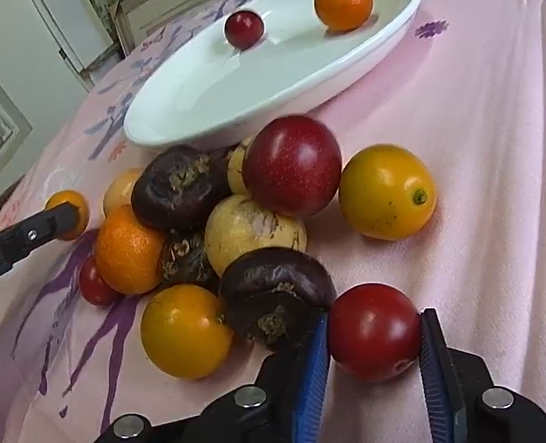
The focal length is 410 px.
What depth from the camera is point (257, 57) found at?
0.343 meters

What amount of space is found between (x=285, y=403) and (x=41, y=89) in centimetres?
155.6

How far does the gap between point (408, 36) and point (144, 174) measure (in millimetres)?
202

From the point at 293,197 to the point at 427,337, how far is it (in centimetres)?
7.0

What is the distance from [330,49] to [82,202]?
0.689ft

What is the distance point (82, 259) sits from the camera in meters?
0.284

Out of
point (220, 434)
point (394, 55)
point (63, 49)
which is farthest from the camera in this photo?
point (63, 49)

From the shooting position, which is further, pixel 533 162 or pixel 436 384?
pixel 533 162

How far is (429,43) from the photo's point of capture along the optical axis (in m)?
0.240

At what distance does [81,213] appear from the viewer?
26.3 cm

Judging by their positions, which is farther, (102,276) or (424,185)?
(102,276)

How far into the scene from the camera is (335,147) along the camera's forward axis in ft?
0.496

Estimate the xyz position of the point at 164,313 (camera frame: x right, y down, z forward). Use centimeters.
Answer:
(-4.2, 3.4, 14.7)

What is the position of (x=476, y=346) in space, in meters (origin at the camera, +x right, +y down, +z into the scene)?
(0.061, 0.040, 0.110)

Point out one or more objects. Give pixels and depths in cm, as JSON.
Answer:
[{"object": "plate", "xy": [215, 125], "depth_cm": 21.6}]

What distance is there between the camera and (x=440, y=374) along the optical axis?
81 mm

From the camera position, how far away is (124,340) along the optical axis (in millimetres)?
204

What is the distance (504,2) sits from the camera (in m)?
0.234
